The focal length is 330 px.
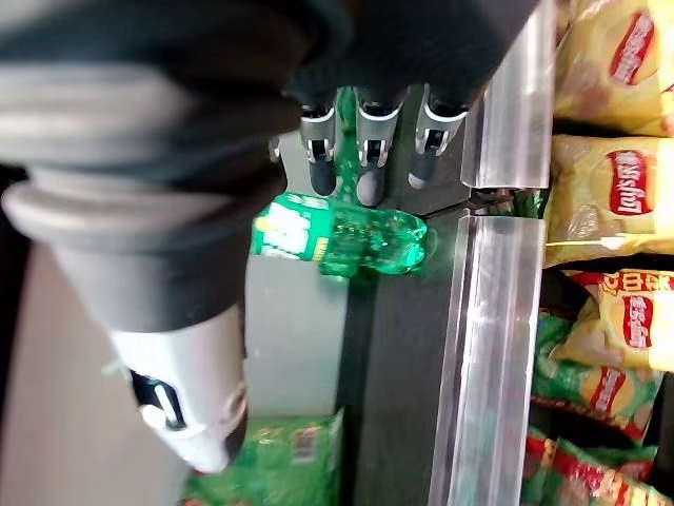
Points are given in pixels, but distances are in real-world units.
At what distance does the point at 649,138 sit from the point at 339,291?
350 mm

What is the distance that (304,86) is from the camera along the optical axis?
8.5 cm

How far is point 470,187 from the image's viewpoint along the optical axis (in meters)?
0.197

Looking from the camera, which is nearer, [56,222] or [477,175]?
[56,222]

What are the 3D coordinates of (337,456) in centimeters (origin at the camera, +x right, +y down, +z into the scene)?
(2.0, 22.9, 40.6)

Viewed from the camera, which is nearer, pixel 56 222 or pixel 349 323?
pixel 56 222

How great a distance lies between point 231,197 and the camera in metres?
0.054

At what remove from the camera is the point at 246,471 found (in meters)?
0.400

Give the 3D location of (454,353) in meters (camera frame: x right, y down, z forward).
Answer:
(0.079, 0.050, 0.198)

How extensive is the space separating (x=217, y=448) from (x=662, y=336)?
38.6cm

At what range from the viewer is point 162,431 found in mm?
73

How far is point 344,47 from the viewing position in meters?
0.068

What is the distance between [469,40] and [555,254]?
12.14 inches

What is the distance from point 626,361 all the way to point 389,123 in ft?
1.101

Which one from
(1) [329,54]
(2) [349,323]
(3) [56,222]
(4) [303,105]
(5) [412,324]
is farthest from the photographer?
(2) [349,323]

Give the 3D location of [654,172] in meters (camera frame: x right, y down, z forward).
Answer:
(0.276, -0.080, 0.272)

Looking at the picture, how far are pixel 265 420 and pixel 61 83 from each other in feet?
1.504

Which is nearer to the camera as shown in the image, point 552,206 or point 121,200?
point 121,200

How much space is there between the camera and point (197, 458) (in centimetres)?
8.0

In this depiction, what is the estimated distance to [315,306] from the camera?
47.6 centimetres

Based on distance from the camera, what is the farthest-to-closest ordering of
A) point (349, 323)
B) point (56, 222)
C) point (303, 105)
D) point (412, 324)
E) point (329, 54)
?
1. point (349, 323)
2. point (412, 324)
3. point (303, 105)
4. point (329, 54)
5. point (56, 222)

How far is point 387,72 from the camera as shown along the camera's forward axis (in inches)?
3.15
